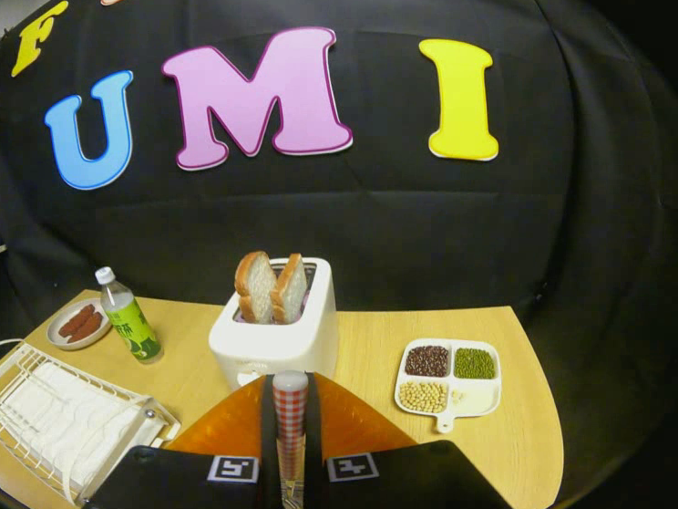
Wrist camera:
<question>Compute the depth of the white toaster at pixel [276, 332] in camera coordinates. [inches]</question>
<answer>Roughly 11.5 inches from the viewpoint.</answer>
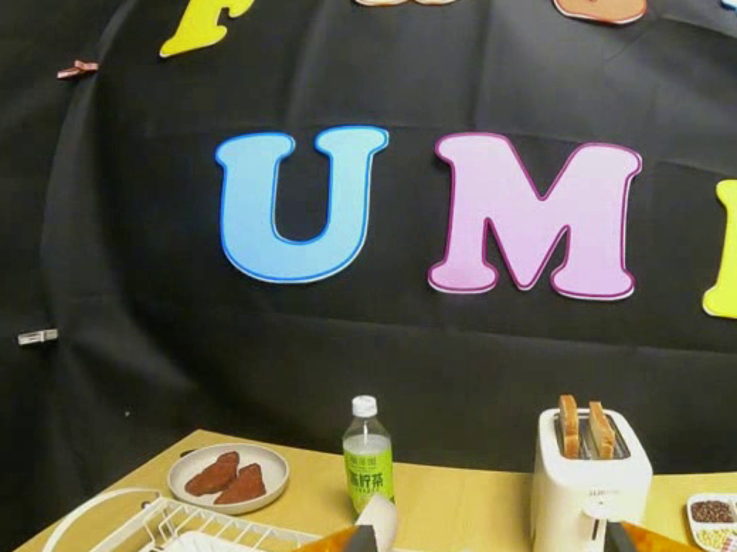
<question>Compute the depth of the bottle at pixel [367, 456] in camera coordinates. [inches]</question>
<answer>Roughly 19.9 inches from the viewpoint.</answer>
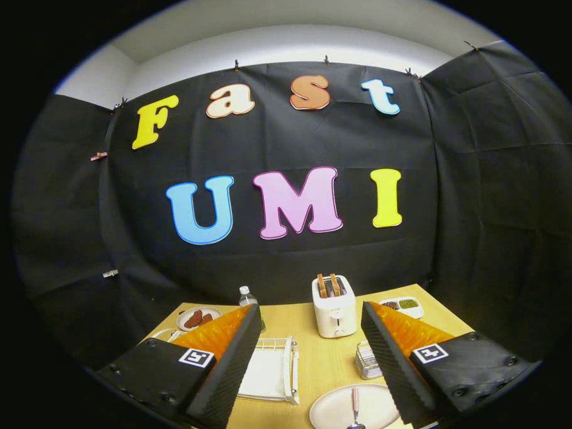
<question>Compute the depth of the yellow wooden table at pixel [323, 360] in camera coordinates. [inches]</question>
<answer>Roughly 16.8 inches from the viewpoint.</answer>
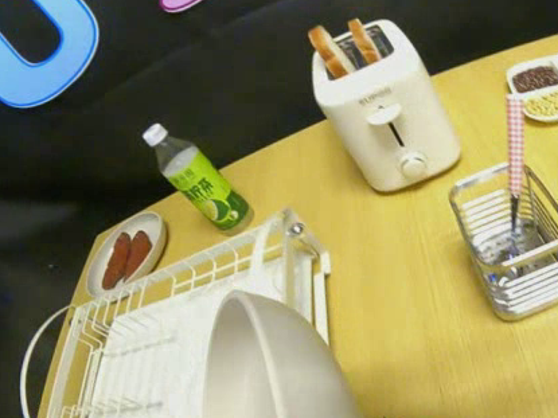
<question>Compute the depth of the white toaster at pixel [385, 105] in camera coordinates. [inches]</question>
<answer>Roughly 16.8 inches from the viewpoint.</answer>
